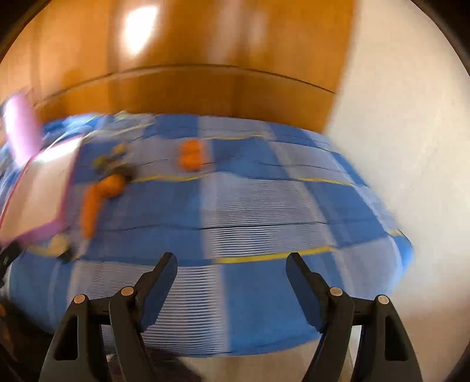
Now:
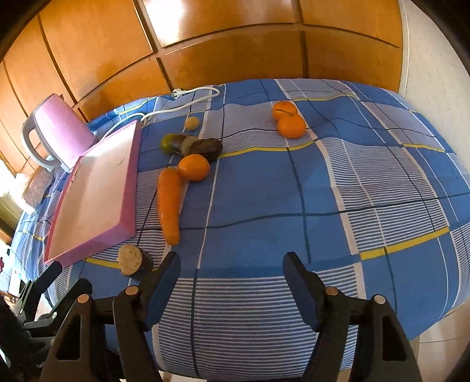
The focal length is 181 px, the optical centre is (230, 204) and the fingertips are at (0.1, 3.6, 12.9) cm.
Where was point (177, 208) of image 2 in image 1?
[95, 214]
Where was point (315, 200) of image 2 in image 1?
[192, 218]
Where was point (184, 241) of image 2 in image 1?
[98, 238]
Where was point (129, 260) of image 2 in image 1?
[56, 246]
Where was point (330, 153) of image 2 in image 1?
[219, 184]
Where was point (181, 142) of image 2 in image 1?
[107, 164]
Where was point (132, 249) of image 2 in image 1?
[60, 239]
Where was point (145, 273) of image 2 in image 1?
[67, 257]
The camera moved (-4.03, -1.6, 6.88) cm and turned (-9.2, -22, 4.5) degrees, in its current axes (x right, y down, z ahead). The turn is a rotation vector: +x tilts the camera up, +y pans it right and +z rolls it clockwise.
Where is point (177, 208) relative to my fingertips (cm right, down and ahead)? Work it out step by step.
Same point in image 1: (95, 214)
Lens distortion: too large to triangulate
Estimated depth ≈ 18.0 cm
Right of the camera ≈ -5.5 cm
Down from the camera ≈ 0.4 cm
From the fingertips = (right, down, depth) − fingertips = (-5.5, 0.4, 18.0) − (0.1, 3.6, 12.9) = (-5.6, -3.2, 5.1) cm
Between the fingers? no
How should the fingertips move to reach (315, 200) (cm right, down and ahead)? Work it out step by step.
Same point in image 1: (192, 218)
Lens distortion: too large to triangulate
Estimated depth ≈ 15.9 cm
Right of the camera ≈ 8.0 cm
Down from the camera ≈ -0.4 cm
From the fingertips = (right, down, depth) − fingertips = (8.0, -0.4, 15.9) − (0.1, 3.6, 12.9) = (7.9, -4.0, 3.0) cm
Between the fingers? no
